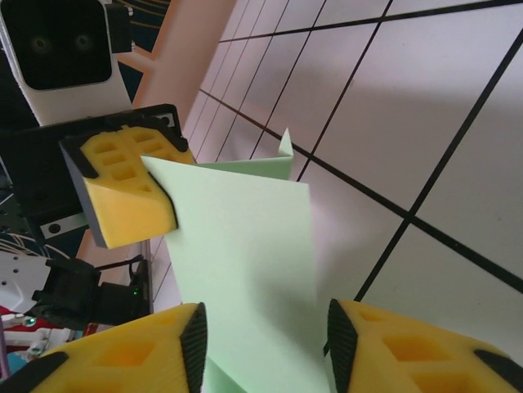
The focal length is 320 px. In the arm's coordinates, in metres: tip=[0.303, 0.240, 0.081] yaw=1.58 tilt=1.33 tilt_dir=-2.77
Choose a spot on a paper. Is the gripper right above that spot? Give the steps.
Paper: at (245, 237)
Where the gripper would land: (286, 323)
Error right in the image ~ 0.005 m, ignoring height (the point only appears left of the landing spot because of the viewpoint)
Error up in the image ~ 0.022 m
Image right, in the arm's axes = (cos(yaw), sin(yaw)) = (cos(1.58), sin(1.58)) = (-0.009, 1.000)
Image up, in the arm's axes = (-sin(yaw), cos(yaw)) = (-1.000, -0.009)
Move = error right * image right + error up * image up = 0.005 * (-0.009, 1.000) + 0.022 * (-1.000, -0.009) = (-0.022, 0.005) m
Goal = tip + move = (0.303, 0.240) + (-0.022, 0.005) = (0.281, 0.245) m
Distance to move = sqrt((-0.022)**2 + 0.005**2) = 0.023 m
Lined up (within 0.02 m)? 0.023 >= 0.02, so no
